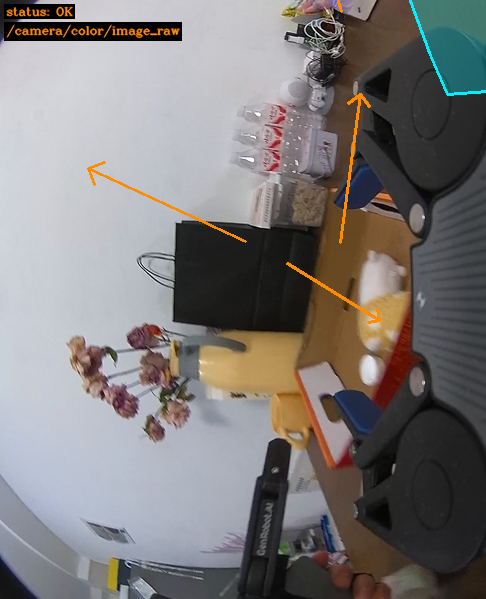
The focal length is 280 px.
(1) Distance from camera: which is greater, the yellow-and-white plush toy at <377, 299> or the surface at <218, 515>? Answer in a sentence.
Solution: Out of the yellow-and-white plush toy at <377, 299> and the surface at <218, 515>, the one further from the camera is the surface at <218, 515>.
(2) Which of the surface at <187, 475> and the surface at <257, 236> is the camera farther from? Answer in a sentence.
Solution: Seen from the camera, of the surface at <187, 475> and the surface at <257, 236> the further one is the surface at <187, 475>.
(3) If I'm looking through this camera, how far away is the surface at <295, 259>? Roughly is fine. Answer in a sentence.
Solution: Seen from the camera, the surface at <295, 259> lies at a depth of 64cm.
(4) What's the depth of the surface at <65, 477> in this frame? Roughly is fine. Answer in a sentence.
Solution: From the viewpoint of this photo, the surface at <65, 477> is 95cm away.
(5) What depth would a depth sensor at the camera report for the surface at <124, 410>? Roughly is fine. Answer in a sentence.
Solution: The surface at <124, 410> is at a depth of 61cm.
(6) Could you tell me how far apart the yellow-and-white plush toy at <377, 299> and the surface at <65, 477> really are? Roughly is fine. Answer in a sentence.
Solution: Between the yellow-and-white plush toy at <377, 299> and the surface at <65, 477>, the distance is 169cm.
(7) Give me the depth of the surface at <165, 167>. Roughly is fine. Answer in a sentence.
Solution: Seen from the camera, the surface at <165, 167> lies at a depth of 62cm.
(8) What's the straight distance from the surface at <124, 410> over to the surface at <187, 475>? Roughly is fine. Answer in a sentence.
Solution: The straight-line distance between the surface at <124, 410> and the surface at <187, 475> is 63cm.
